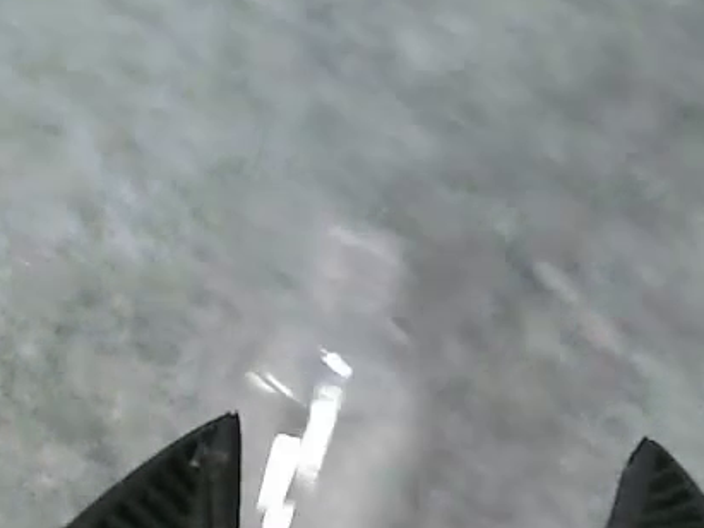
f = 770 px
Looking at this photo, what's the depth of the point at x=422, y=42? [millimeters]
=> around 161 mm
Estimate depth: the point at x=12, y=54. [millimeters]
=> around 153 mm
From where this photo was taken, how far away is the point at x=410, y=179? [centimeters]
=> around 16.6 cm
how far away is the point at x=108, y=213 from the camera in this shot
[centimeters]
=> around 16.1 cm
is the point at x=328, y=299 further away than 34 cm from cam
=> nope
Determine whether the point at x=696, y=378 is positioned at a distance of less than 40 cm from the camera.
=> yep
